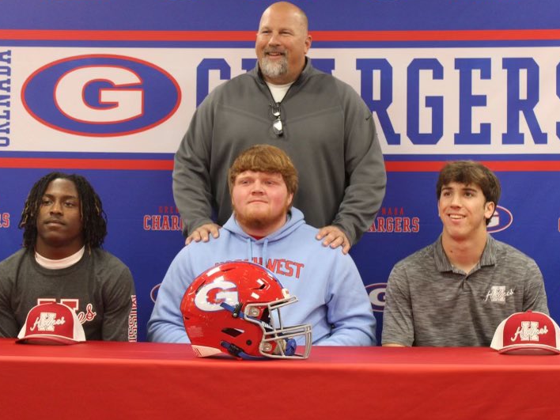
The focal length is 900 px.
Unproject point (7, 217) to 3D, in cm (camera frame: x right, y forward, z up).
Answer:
(-123, 407, -4)

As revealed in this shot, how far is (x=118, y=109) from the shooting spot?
13.5 ft

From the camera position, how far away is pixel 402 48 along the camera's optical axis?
4038 mm

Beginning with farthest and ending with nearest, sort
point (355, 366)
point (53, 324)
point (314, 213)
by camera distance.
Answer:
point (314, 213) → point (53, 324) → point (355, 366)

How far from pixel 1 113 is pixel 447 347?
242cm

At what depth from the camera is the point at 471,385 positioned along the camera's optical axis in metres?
2.03

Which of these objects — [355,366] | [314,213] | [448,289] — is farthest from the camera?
[314,213]

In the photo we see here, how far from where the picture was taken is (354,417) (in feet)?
6.68

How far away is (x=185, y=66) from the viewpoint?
409 centimetres

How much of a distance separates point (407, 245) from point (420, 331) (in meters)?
0.92

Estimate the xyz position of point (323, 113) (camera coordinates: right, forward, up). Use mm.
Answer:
(180, 3762, 403)

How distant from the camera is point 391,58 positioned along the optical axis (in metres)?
4.04

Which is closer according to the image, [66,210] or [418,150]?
[66,210]

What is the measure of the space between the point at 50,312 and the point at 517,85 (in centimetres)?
242

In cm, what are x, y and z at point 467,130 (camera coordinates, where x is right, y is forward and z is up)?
(83, 402, 35)

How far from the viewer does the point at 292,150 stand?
12.2 feet

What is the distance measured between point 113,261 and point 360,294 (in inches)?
37.9

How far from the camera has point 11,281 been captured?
10.8 feet

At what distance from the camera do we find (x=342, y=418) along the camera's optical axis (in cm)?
204

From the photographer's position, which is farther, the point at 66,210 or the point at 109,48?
the point at 109,48

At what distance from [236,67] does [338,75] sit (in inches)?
18.2

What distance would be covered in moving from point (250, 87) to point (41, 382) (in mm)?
2011

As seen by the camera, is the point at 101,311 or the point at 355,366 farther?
the point at 101,311
